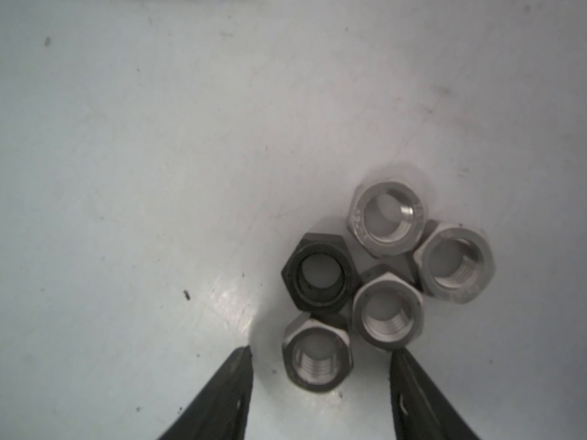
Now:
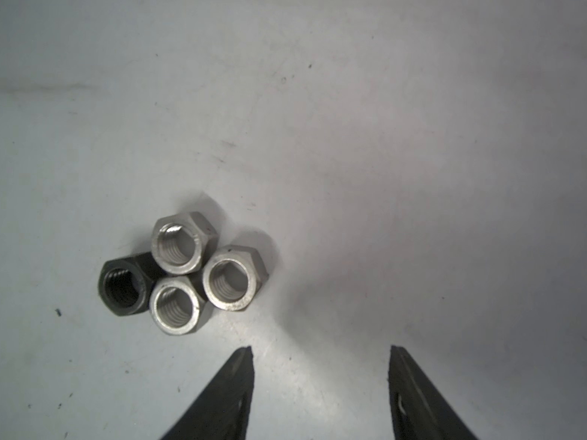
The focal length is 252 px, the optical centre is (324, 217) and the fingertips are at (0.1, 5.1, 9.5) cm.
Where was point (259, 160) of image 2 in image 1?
[480, 113]
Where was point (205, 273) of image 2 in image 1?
[425, 254]
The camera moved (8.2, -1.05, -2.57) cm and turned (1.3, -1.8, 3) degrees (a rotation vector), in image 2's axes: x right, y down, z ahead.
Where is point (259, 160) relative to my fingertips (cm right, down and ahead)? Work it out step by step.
Same point in image 1: (480, 113)
Lens distortion: small
Corrected for the turn = (480, 113) rotated by (-1.3, 1.8, -3) degrees = (484, 109)
Parallax in x = 484 - 259 = 225 px
Pixels from centre = 484 - 324 = 160 px
Depth = (focal length · move right - pixels from centre · move ahead) / parallax = (252 · 8.2 - 160 · (-2.57)) / 225 = (2066.4 - (-411.2)) / 225 = 2477.6 / 225 = 11.0 cm
Right of the camera ≈ -2.8 cm
Down from the camera ≈ -2.3 cm
From the fingertips = (right, down, depth) - fingertips = (-2.8, -2.3, 11.0) - (0.1, 5.1, 9.5) = (-2.9, -7.4, 1.5) cm
Would the fingertips close on that exact spot? no
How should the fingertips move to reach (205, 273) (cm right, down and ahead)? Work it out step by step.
Same point in image 1: (425, 254)
Lens distortion: small
Corrected for the turn = (425, 254) rotated by (-1.3, 1.8, -3) degrees = (437, 255)
Parallax in x = 437 - 205 = 232 px
Pixels from centre = 437 - 324 = 113 px
Depth = (focal length · move right - pixels from centre · move ahead) / parallax = (252 · 8.2 - 113 · (-2.57)) / 232 = (2066.4 - (-290.41)) / 232 = 2356.81 / 232 = 10.2 cm
Right of the camera ≈ -4.8 cm
Down from the camera ≈ 2.1 cm
From the fingertips = (right, down, depth) - fingertips = (-4.8, 2.1, 10.2) - (0.1, 5.1, 9.5) = (-4.9, -3.0, 0.7) cm
Would the fingertips close on that exact spot? no
